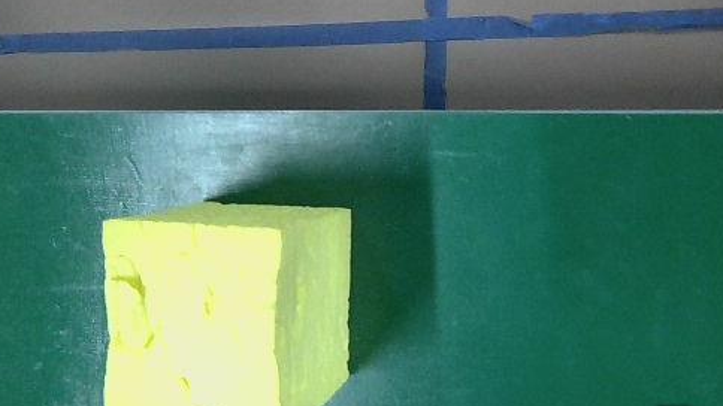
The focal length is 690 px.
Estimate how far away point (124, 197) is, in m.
0.272
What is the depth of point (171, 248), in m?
0.210
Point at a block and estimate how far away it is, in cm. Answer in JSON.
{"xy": [227, 294], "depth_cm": 20.5}
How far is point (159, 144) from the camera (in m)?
0.267
